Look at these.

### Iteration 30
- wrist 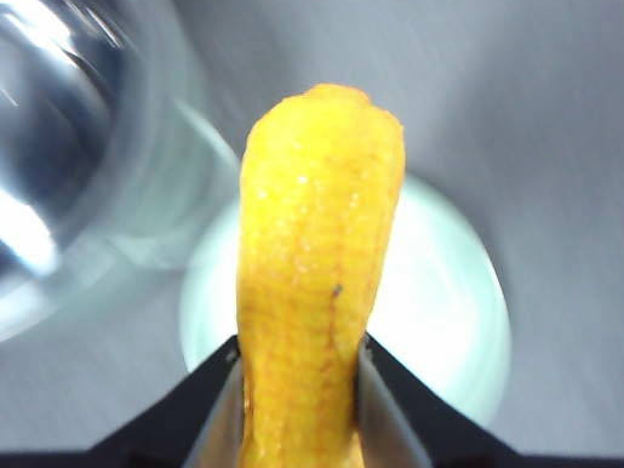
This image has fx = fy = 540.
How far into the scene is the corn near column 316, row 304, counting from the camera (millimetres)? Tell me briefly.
Roughly 110 millimeters from the viewpoint.

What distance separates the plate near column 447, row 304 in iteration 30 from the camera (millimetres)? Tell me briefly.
It's 364 millimeters away.


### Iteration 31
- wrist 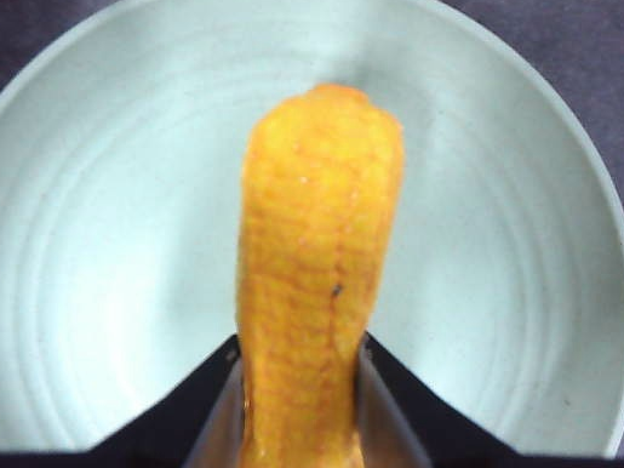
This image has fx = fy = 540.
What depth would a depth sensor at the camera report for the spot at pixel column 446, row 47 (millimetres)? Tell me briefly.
About 158 millimeters.

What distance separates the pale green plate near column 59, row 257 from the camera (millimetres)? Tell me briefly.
The depth is 170 millimeters.

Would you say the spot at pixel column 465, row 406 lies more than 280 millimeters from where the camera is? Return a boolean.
false

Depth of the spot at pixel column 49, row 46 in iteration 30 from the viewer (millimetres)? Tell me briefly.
325 millimeters from the camera.


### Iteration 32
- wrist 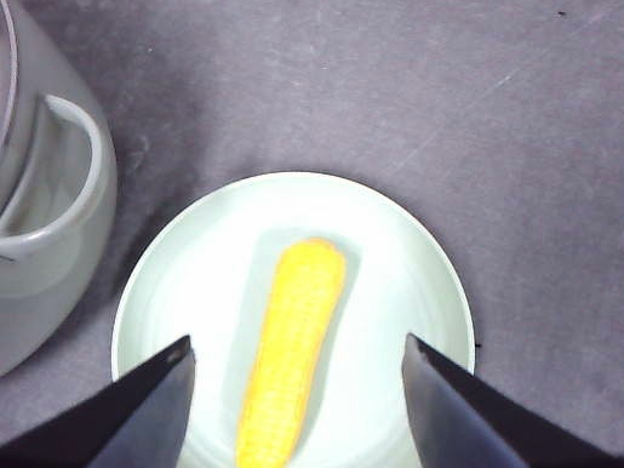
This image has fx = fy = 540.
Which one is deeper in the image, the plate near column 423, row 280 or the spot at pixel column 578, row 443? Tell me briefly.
The plate near column 423, row 280 is farther.

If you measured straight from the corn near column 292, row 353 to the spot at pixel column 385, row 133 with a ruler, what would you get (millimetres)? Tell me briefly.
Around 165 millimeters.

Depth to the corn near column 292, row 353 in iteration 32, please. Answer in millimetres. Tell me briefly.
About 286 millimeters from the camera.

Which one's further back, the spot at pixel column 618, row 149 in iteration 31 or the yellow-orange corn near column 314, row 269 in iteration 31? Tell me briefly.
The farther one is the spot at pixel column 618, row 149 in iteration 31.

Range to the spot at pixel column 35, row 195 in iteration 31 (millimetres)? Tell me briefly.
The camera is 163 millimeters from the spot at pixel column 35, row 195 in iteration 31.

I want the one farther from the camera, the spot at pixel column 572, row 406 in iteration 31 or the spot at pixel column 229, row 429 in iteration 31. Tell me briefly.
Looks like the spot at pixel column 572, row 406 in iteration 31.

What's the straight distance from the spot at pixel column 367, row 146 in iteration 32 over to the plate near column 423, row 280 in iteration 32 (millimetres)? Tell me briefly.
~100 millimeters

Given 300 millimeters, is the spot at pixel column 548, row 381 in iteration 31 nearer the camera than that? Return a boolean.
true

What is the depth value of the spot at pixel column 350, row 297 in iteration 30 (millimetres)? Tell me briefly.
Looks like 112 millimeters.

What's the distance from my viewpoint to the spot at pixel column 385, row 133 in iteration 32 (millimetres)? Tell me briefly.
I'd estimate 368 millimeters.

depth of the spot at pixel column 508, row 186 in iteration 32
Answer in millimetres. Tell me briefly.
Roughly 354 millimeters.

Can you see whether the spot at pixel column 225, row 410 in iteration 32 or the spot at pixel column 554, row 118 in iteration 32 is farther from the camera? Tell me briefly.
The spot at pixel column 554, row 118 in iteration 32 lies farther out.

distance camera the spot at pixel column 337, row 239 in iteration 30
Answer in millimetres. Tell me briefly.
I'd say 109 millimeters.

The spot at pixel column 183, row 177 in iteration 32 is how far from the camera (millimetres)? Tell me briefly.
Maybe 362 millimeters.

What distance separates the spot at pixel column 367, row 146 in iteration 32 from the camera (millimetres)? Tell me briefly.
Somewhere near 366 millimeters.

